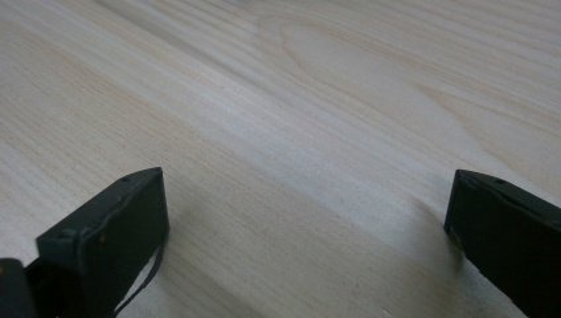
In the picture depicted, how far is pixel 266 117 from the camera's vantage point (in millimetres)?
118

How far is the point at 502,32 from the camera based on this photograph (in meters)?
0.142

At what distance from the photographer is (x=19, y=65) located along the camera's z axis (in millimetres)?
131

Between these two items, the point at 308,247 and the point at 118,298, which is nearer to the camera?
the point at 118,298

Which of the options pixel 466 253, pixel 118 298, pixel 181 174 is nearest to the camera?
pixel 118 298

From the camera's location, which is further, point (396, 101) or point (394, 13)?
point (394, 13)

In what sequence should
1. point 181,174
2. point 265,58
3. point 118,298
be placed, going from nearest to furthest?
point 118,298, point 181,174, point 265,58

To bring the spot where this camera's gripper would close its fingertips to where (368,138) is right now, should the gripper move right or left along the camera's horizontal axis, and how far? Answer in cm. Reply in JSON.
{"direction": "right", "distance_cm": 2.6}

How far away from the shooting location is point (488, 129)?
0.380ft

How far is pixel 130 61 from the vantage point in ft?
0.434

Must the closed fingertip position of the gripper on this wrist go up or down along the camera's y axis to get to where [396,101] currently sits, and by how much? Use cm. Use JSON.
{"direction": "up", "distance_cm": 3.1}

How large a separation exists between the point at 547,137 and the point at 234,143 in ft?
0.408

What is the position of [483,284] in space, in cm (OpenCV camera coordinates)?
(6.4, 3.9, 8.9)

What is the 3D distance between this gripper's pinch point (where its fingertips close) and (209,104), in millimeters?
49

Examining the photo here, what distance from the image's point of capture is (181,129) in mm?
115

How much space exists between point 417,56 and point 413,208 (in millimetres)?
76

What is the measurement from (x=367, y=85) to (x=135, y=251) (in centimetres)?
10.7

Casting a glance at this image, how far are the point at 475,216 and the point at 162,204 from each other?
0.084 m

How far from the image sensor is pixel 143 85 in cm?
12.6

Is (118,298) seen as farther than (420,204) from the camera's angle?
No

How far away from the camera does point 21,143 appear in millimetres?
112

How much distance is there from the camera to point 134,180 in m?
0.072

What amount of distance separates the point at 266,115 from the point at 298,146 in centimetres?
1.9

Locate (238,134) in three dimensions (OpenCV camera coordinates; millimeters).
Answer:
(-16, -10, 114)

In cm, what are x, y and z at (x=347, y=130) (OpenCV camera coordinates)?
(2.7, -1.1, 11.5)

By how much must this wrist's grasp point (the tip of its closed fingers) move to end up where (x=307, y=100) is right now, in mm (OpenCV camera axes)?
(3, -31, 10)

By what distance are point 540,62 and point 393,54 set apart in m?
0.067
